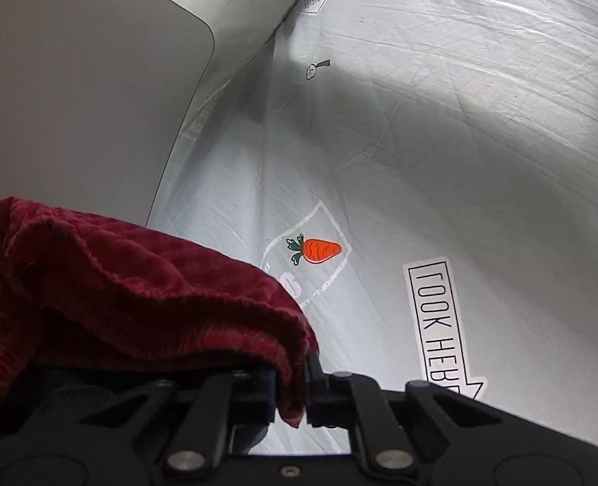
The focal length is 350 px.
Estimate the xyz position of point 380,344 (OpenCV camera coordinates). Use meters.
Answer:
(0.079, 0.097, 0.328)

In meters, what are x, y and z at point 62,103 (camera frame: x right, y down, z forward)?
(-0.322, -0.199, 0.383)

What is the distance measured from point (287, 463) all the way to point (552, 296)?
11.05 inches

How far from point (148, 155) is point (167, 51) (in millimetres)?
174

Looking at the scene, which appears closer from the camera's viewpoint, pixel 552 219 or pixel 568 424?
pixel 568 424

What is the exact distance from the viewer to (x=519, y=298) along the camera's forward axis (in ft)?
0.838

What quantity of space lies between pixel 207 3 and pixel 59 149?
1.139 feet

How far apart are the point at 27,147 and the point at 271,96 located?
367mm

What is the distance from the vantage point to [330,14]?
492mm

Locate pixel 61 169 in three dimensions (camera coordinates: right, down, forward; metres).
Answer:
(-0.333, -0.110, 0.415)

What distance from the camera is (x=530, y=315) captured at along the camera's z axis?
246mm

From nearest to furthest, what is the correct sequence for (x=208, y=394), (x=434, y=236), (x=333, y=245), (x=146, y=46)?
(x=208, y=394) < (x=434, y=236) < (x=333, y=245) < (x=146, y=46)

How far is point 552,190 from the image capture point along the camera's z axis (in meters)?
0.255

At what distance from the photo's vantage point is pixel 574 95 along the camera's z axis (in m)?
0.251

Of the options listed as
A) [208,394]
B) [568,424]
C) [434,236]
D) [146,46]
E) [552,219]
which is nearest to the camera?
[208,394]

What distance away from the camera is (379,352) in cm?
32.7

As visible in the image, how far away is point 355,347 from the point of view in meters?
0.345

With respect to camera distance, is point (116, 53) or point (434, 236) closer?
point (434, 236)

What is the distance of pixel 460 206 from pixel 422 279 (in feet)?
0.254

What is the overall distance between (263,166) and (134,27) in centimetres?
30.1

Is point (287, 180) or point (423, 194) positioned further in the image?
point (287, 180)

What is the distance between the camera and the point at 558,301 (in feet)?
0.766

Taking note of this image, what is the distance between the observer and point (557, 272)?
239mm
